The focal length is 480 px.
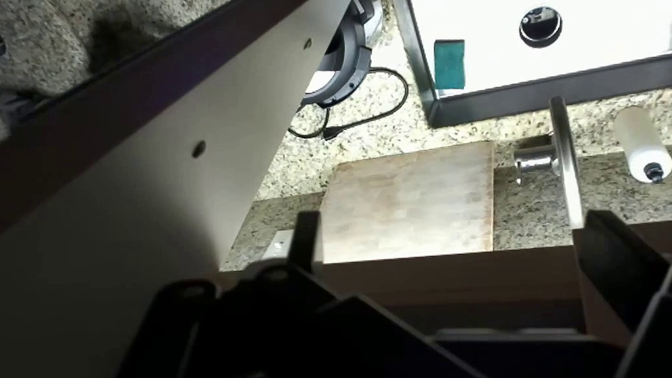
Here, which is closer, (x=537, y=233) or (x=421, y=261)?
(x=421, y=261)

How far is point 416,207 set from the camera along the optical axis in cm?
96.0

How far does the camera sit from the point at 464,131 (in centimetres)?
104.5

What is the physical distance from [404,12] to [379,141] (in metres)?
0.290

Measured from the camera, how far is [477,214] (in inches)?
34.61

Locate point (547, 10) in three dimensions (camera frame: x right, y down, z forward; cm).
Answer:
(45.8, -38.6, 101.0)

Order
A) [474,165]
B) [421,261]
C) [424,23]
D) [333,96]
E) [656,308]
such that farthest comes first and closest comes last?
[424,23] → [474,165] → [333,96] → [421,261] → [656,308]

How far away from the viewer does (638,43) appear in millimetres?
987

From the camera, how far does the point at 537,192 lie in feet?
3.112

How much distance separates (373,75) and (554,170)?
424 millimetres

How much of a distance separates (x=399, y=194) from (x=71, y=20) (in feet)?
2.661

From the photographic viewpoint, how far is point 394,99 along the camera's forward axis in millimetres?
1045

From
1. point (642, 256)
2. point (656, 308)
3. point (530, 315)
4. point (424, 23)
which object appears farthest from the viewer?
point (424, 23)

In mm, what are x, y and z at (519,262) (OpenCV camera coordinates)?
(159, 64, 409)

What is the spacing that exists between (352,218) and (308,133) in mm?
263

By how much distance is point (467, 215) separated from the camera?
2.918 ft

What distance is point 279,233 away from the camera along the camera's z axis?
1.158 m

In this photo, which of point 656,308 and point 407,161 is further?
point 407,161

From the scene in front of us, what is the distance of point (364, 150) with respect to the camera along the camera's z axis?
3.763ft

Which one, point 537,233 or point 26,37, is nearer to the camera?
point 537,233

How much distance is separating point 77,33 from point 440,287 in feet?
3.382

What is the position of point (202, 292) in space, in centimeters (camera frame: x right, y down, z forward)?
(-2.9, 2.3, 10.9)

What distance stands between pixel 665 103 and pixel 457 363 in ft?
3.391
